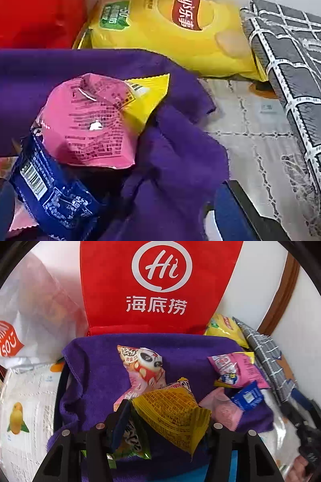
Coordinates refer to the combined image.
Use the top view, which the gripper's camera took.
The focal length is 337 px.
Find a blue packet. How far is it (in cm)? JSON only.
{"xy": [53, 194], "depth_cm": 16.9}
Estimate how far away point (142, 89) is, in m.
0.22
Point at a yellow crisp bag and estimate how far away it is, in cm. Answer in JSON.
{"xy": [173, 32], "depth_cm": 31.3}
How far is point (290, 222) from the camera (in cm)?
19.3
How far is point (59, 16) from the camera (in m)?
0.28
